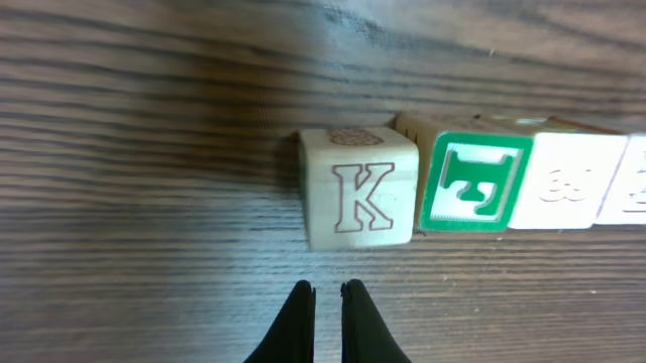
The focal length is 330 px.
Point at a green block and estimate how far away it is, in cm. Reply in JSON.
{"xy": [478, 165], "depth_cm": 9.0}
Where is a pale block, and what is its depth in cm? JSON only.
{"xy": [575, 159], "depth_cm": 9.4}
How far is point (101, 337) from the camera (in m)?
0.128
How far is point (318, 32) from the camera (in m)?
0.100
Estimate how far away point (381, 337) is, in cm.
6.3
